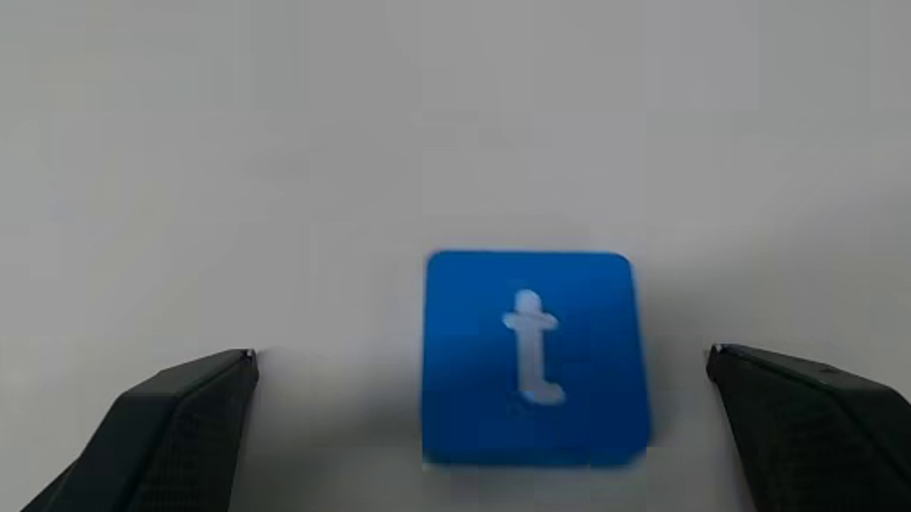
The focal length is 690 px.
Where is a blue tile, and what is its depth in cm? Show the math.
Location: (533, 360)
Endpoints: (424, 358), (642, 358)
Apparent span = 642 - 424 = 218 px
True span ≈ 3.3 cm
Distance from the camera = focal length × true span / apparent span = 690 × 3.3 / 218 = 10.4 cm
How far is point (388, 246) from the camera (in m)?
0.123
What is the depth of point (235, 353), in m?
0.098
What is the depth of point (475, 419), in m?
0.101
